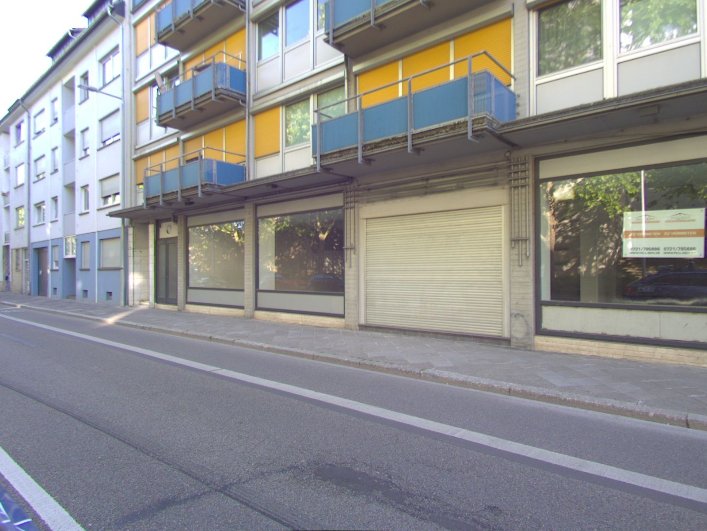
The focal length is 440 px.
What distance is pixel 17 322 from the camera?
14339mm

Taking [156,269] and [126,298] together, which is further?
[126,298]

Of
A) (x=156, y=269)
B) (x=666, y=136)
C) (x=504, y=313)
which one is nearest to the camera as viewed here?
(x=666, y=136)

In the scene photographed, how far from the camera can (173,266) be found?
16168mm

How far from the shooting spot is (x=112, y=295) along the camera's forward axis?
63.6 ft

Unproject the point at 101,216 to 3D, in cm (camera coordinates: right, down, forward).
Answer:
(-1185, -223, 2025)

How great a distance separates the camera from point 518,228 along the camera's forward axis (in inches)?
317

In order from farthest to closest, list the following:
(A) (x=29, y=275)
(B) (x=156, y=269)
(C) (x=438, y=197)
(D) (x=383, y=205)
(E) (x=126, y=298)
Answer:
(A) (x=29, y=275) > (E) (x=126, y=298) > (B) (x=156, y=269) > (D) (x=383, y=205) > (C) (x=438, y=197)

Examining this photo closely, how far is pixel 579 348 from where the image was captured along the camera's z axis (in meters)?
7.51

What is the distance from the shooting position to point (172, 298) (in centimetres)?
1607

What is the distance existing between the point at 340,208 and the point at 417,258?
2467 millimetres

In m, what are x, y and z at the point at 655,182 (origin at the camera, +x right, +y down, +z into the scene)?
(5.46, -1.47, 8.21)

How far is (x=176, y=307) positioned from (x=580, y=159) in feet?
44.6

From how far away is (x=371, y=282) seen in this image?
1030 centimetres

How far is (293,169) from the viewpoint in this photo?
12.0 m

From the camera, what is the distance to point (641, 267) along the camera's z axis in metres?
18.1

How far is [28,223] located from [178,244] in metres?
19.4

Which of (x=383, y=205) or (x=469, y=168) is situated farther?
(x=383, y=205)

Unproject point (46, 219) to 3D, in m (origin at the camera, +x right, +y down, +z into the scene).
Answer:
(-18.50, -2.72, 25.83)

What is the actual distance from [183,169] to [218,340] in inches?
220

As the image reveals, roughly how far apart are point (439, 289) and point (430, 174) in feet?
7.70

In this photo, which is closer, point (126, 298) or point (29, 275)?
point (126, 298)

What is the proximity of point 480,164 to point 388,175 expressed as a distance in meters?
2.07
